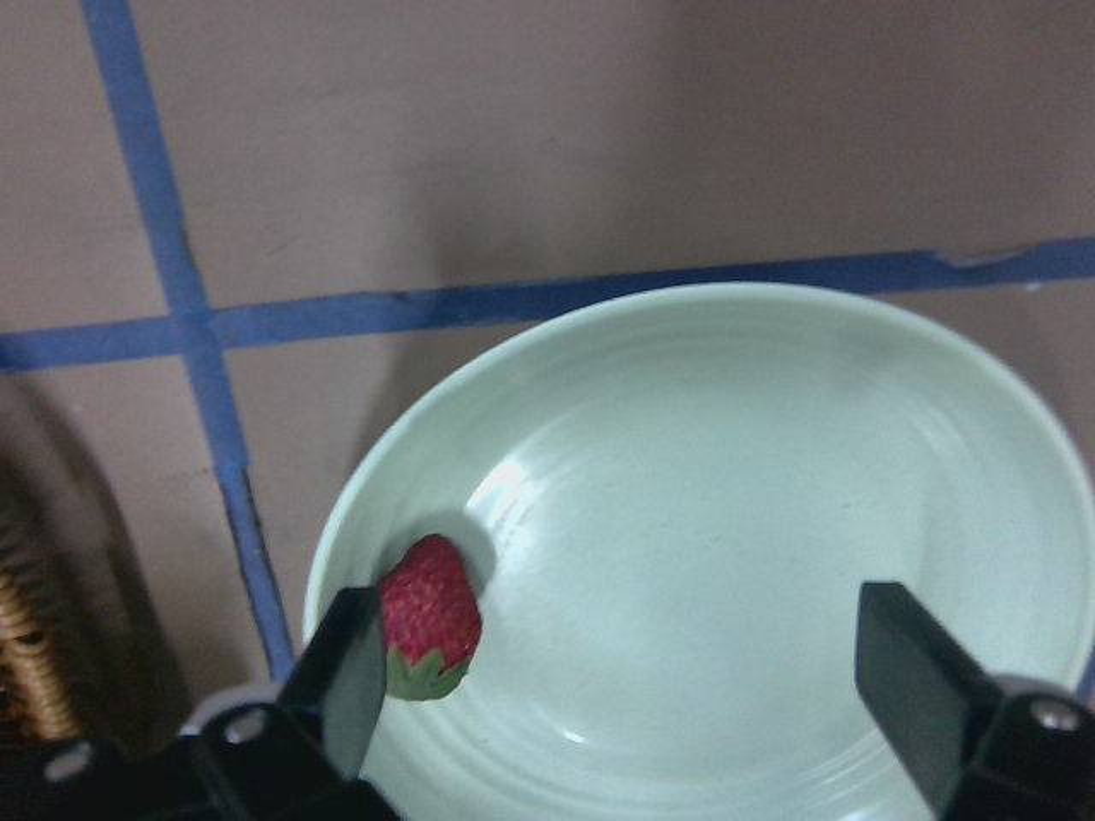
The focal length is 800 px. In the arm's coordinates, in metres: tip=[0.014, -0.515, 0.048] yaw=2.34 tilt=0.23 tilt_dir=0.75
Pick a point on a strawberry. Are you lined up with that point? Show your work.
Strawberry: pixel (432, 620)
Going straight down, the gripper lands at: (610, 484)
Offset right in the picture ≈ -0.043 m
Offset up in the picture ≈ -0.023 m
Picture right, in the arm's axes = (cos(yaw), sin(yaw)) = (cos(2.34), sin(2.34)) = (-0.696, 0.718)
Picture up, in the arm's axes = (-sin(yaw), cos(yaw)) = (-0.718, -0.696)
Move = offset right × picture right + offset up × picture up = -0.043 × (-0.696, 0.718) + (-0.023) × (-0.718, -0.696) = (0.046, -0.015) m
Target = tip + move = (0.014, -0.515) + (0.046, -0.015) = (0.060, -0.530) m
Length of the move = √(0.046² + (-0.015)²) = 0.048 m
Lined up (within 0.02 m)? 0.048 ≥ 0.02, so no
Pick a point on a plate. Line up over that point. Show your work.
Plate: pixel (671, 478)
Going straight down, the gripper lands at: (610, 484)
Offset right in the picture ≈ 0.016 m
Offset up in the picture ≈ 0.000 m
Picture right, in the arm's axes = (cos(yaw), sin(yaw)) = (cos(2.34), sin(2.34)) = (-0.696, 0.718)
Picture up, in the arm's axes = (-sin(yaw), cos(yaw)) = (-0.718, -0.696)
Move = offset right × picture right + offset up × picture up = 0.016 × (-0.696, 0.718) + 0.000 × (-0.718, -0.696) = (-0.011, 0.011) m
Target = tip + move = (0.014, -0.515) + (-0.011, 0.011) = (0.003, -0.504) m
Length of the move = √((-0.011)² + 0.011²) = 0.016 m
Already lined up (within 0.02 m)? 0.016 < 0.02, so yes
